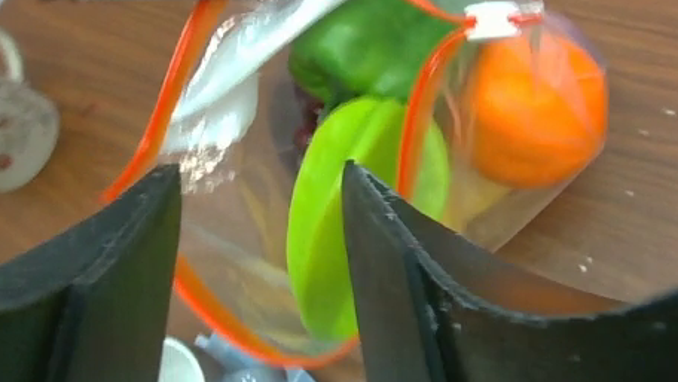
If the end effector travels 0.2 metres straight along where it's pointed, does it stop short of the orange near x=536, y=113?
nope
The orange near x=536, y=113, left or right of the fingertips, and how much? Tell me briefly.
Estimate: 0.117 metres right.
